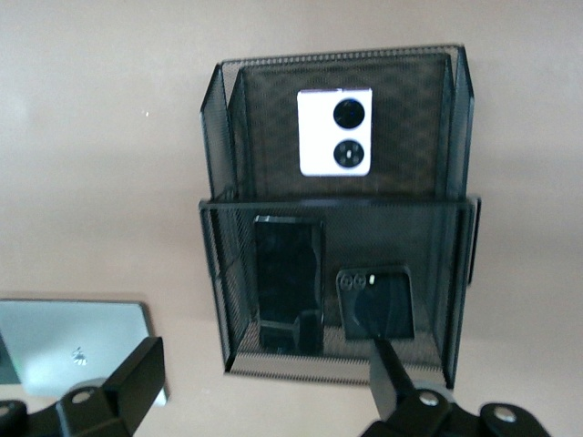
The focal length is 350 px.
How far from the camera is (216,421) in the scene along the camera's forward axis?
0.641m

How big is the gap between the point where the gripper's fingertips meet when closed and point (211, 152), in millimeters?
238

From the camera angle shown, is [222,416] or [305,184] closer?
[305,184]

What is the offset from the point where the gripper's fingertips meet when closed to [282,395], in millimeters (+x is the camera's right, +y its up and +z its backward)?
(-8, -238, -431)

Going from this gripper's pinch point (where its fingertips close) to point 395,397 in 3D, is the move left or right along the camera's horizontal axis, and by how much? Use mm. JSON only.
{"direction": "right", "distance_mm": 44}

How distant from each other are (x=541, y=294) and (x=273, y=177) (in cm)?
38.6

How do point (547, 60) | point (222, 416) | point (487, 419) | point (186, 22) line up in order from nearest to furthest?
point (487, 419) → point (547, 60) → point (186, 22) → point (222, 416)

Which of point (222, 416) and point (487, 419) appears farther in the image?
point (222, 416)

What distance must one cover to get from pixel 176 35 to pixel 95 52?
118 mm

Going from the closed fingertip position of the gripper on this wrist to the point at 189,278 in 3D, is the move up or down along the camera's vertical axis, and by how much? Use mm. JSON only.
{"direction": "down", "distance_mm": 31}

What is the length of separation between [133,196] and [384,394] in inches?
19.17

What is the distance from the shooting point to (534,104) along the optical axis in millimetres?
393

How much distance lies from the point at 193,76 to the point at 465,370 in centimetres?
56.1

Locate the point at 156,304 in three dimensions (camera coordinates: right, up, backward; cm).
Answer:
(-22.6, -13.9, -57.7)

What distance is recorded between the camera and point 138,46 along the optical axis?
0.448 metres

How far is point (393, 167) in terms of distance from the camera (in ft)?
1.445

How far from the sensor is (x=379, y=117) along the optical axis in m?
0.424

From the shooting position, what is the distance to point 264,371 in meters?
0.391

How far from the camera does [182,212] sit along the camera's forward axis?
0.513 m

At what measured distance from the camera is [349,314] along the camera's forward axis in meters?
0.358

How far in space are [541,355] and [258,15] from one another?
1.915ft

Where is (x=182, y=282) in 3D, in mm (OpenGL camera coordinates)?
(-175, -99, -554)

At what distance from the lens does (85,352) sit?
633 millimetres

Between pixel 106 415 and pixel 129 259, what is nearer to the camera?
pixel 106 415

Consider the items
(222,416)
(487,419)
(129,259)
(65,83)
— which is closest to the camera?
(487,419)

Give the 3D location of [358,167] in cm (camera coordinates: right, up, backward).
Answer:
(6.7, 5.5, -36.5)
